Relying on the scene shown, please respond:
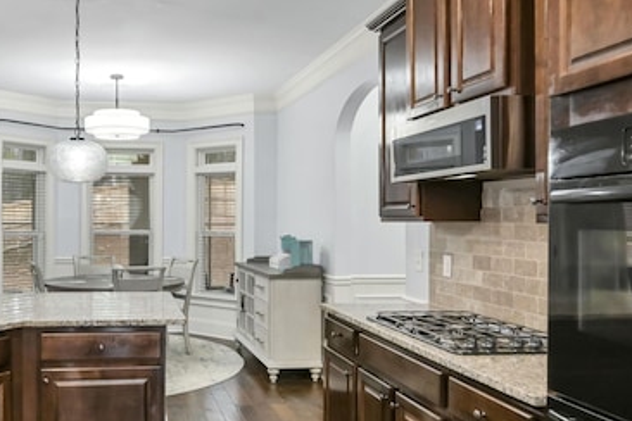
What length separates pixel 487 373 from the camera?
2.12 metres

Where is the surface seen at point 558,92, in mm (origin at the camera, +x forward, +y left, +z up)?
(1858, -604, 295)

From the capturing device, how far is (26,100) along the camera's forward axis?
7165mm

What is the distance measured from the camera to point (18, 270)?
23.7 feet

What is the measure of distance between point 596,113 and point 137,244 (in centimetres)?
687

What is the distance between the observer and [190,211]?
25.8 feet

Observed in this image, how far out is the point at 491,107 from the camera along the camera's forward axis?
250 centimetres

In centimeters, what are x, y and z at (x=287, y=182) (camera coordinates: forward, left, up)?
(712, 30, 29)

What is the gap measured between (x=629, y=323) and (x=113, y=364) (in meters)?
2.23

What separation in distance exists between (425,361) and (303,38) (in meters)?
3.43

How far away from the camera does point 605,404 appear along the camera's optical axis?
5.31 feet

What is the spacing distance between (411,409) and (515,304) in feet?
2.38

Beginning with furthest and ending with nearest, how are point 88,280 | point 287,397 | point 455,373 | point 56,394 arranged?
1. point 88,280
2. point 287,397
3. point 56,394
4. point 455,373

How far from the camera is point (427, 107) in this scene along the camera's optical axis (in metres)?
3.07

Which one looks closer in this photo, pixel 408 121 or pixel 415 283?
pixel 408 121

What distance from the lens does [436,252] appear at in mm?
3734

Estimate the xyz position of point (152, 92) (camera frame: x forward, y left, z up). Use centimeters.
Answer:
(716, 172, 124)

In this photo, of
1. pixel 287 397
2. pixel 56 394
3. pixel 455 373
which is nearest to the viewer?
pixel 455 373

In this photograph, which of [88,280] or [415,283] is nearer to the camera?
[415,283]

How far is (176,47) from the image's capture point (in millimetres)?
5431

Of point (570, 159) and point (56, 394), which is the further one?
point (56, 394)

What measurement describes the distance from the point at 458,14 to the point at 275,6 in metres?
1.97

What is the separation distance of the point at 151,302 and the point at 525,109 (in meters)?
2.14
